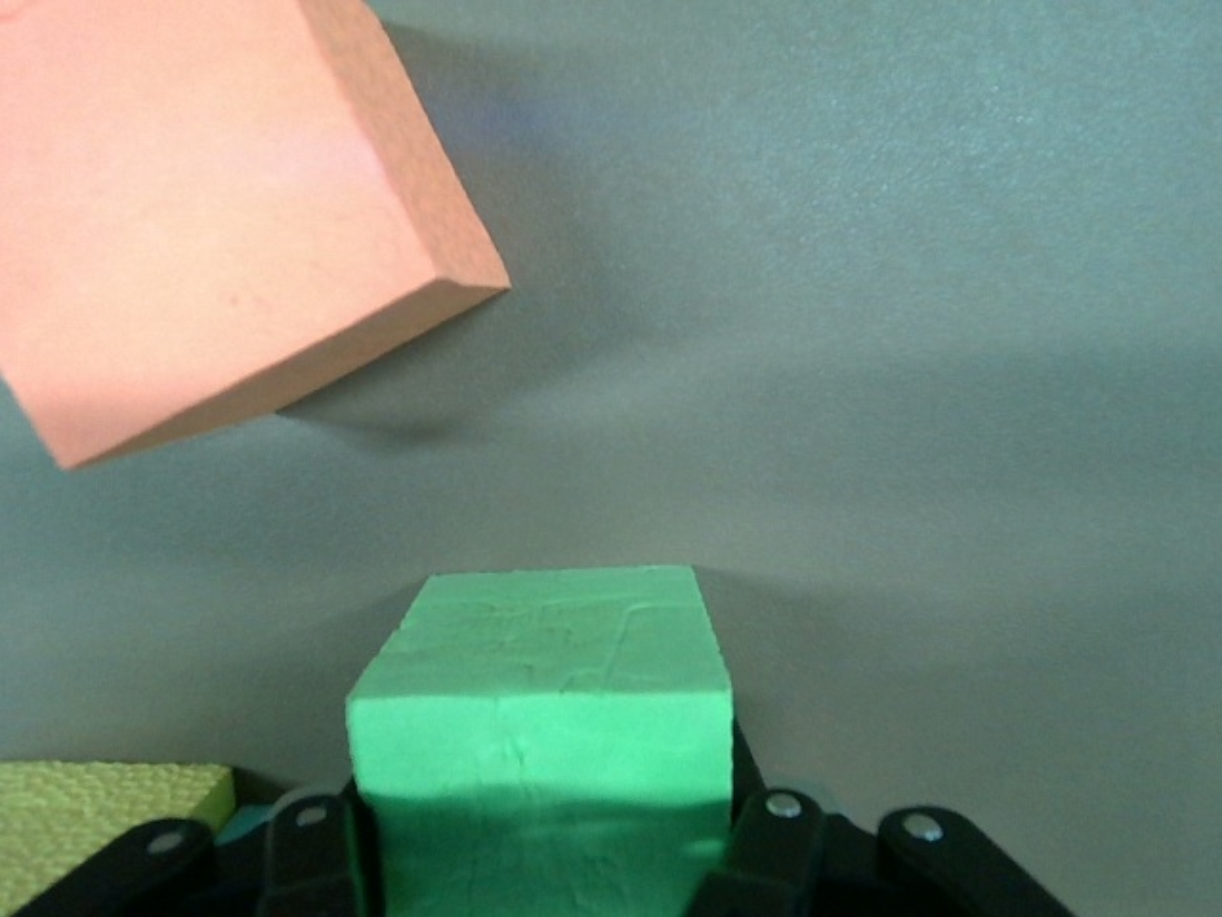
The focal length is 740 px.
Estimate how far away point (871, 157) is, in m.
0.148
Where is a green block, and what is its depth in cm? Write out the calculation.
Location: (541, 717)
Edges: (350, 742), (730, 742)
Size in pixels = 730 - 350 = 380 px
Real size ~ 5.6 cm
Distance = focal length * real size / size in pixels = 740 * 5.6 / 380 = 10.9 cm
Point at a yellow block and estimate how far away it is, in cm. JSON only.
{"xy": [62, 810], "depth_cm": 16.4}
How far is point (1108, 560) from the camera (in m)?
0.163
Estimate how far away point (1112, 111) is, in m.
0.145
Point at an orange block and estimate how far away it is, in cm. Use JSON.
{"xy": [235, 209], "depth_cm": 9.6}
